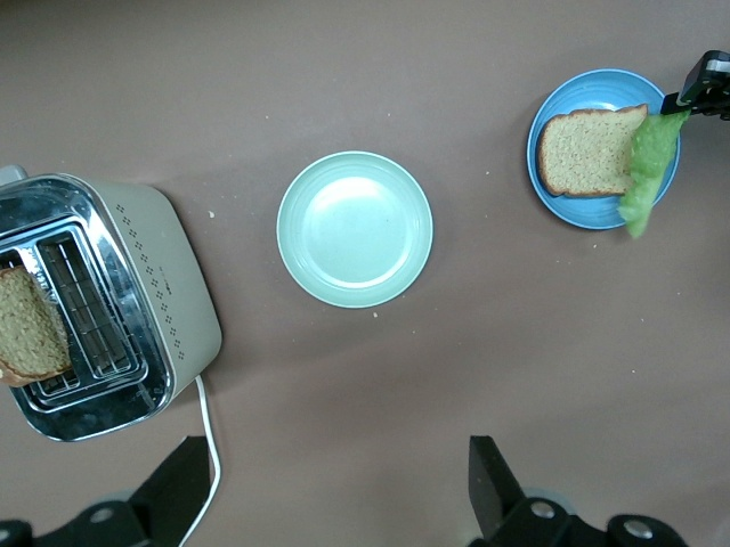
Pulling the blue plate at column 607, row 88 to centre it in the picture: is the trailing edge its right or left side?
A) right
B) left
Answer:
A)
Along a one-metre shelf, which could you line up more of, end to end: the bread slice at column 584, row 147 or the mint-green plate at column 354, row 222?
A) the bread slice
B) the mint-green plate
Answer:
A)
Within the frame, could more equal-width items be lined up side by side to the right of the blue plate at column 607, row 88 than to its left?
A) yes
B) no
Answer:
B)
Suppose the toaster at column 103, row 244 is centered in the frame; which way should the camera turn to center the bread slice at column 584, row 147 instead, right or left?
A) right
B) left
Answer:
A)
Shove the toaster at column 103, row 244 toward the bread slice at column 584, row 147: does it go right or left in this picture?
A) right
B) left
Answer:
A)
